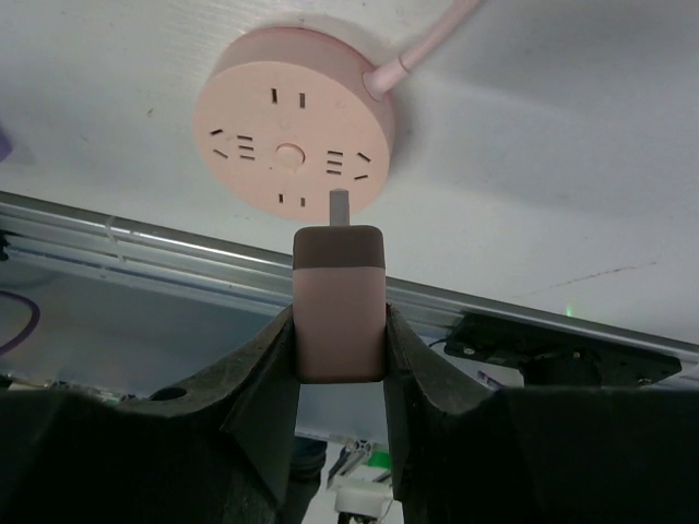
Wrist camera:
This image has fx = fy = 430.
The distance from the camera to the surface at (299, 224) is 12.0 in.
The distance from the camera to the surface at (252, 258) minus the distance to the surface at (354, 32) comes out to 6.2 in.
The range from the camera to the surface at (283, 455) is 3.8 in.
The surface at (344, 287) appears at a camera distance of 4.8 in.
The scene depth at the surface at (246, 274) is 14.5 in.
